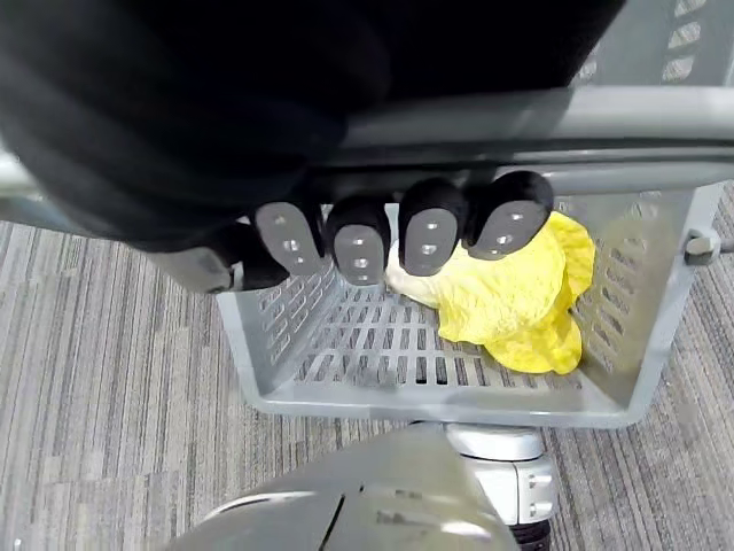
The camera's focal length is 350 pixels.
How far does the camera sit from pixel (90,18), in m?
0.038
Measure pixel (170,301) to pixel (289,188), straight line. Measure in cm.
76.3
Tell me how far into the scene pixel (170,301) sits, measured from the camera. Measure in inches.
28.7
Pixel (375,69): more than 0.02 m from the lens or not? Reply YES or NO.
YES
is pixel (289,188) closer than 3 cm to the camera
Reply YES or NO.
NO
